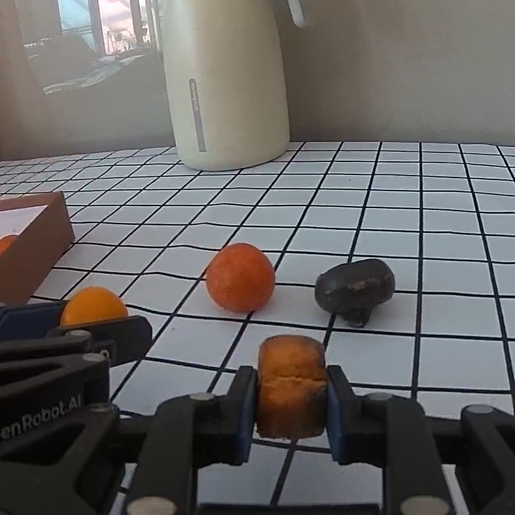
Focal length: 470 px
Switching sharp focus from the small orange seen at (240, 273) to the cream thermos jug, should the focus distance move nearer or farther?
farther
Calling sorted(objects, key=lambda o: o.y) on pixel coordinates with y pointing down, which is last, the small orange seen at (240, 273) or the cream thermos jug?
the small orange
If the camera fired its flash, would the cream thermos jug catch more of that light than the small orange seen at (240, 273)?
no
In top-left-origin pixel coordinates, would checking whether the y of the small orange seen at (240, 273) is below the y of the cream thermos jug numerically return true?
no
